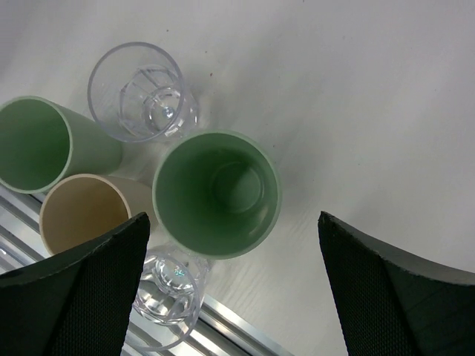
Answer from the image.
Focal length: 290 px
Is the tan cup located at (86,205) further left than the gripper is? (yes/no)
yes
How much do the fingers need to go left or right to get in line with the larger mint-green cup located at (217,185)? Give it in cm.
left 1.8 cm
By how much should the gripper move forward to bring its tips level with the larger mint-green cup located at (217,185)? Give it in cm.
about 11.9 cm
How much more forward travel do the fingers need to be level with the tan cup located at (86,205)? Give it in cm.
about 7.7 cm
